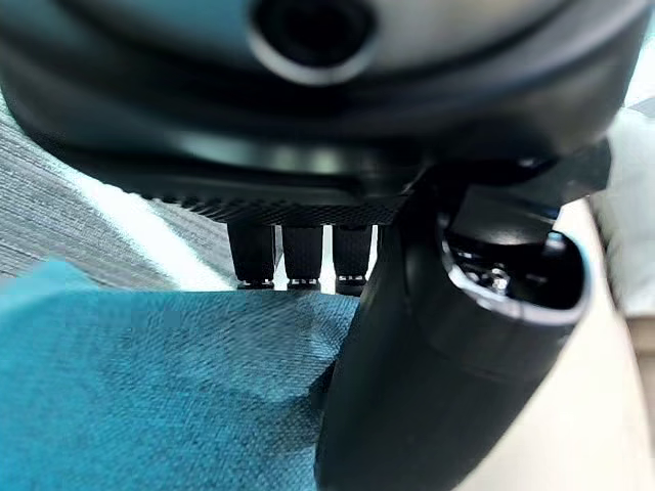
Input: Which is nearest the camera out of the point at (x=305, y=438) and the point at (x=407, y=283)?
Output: the point at (x=407, y=283)
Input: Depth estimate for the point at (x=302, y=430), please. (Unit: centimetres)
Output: 8.9cm
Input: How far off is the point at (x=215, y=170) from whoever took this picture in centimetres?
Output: 6.1cm
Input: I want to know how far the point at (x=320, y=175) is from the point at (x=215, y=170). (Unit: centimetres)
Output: 2.1cm
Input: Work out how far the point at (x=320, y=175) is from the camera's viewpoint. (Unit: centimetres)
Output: 6.0cm
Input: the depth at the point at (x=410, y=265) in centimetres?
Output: 6.0cm
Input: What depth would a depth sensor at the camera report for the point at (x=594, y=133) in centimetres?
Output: 5.5cm
